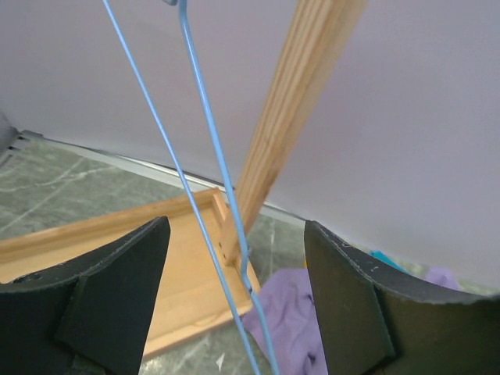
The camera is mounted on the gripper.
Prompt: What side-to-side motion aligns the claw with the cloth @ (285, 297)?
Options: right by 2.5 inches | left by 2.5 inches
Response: right by 2.5 inches

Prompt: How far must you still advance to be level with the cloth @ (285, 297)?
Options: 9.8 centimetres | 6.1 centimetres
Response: 9.8 centimetres

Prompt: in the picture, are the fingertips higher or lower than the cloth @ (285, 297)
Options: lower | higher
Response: higher

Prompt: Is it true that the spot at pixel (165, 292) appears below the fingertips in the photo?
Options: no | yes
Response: yes

